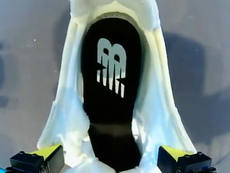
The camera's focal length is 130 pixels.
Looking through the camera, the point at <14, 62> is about 172 millimetres away.
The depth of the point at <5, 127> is 195 millimetres.
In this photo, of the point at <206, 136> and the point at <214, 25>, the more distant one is the point at <206, 136>.
